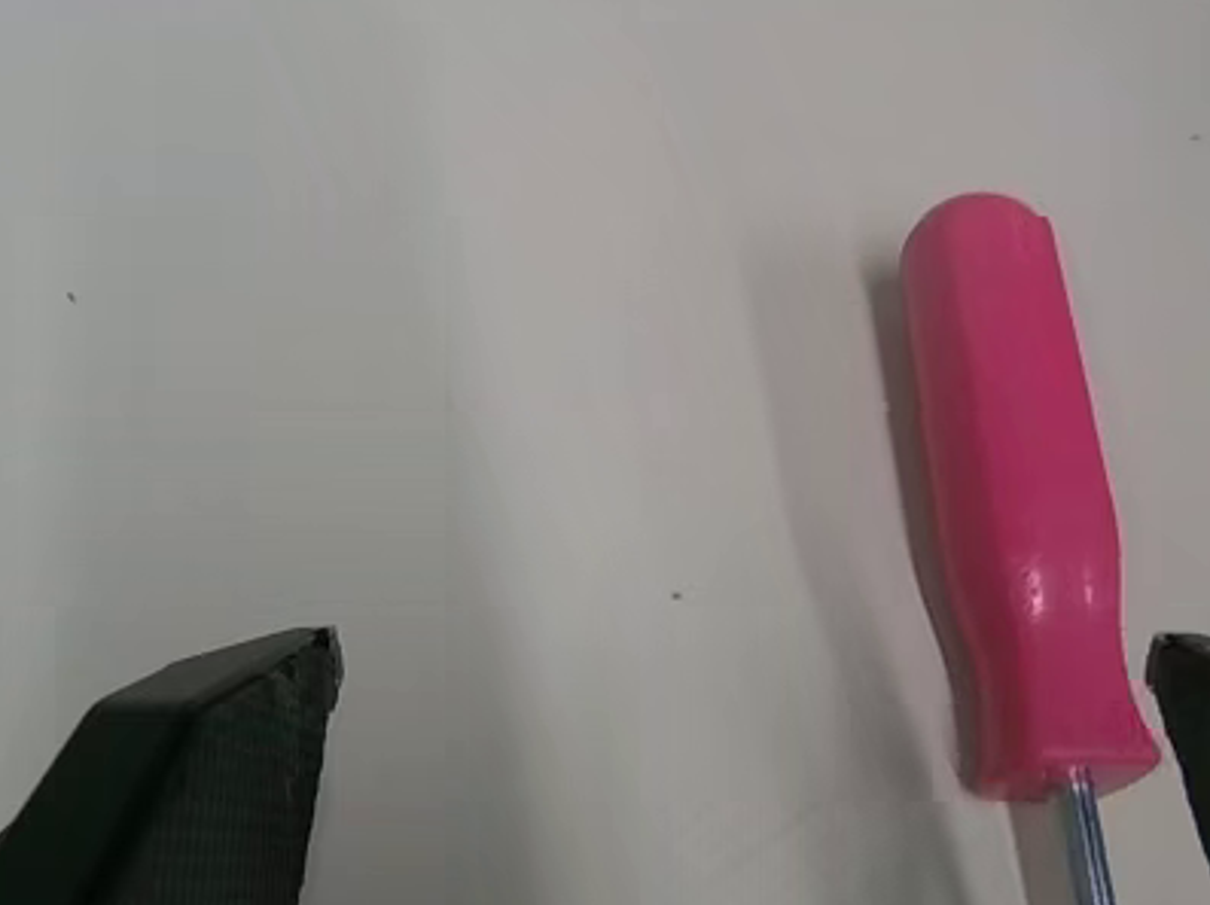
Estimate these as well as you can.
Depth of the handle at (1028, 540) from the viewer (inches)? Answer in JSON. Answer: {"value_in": 5.9}
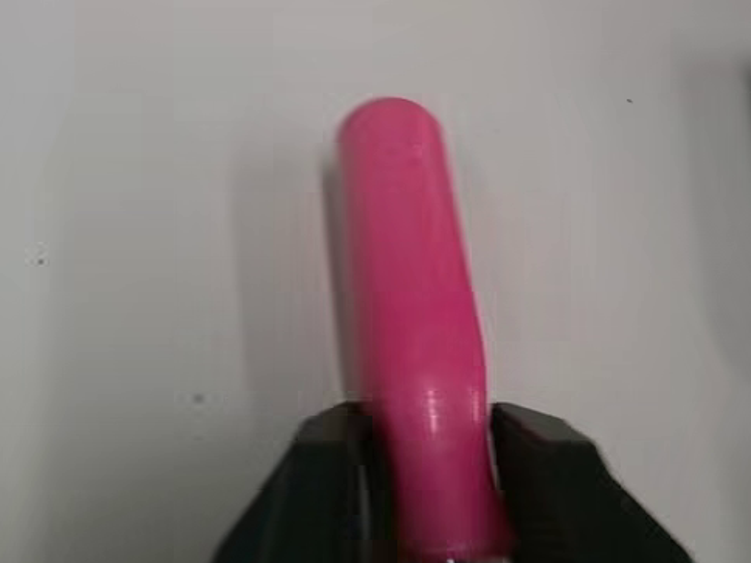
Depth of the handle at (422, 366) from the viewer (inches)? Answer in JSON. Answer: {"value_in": 3.7}
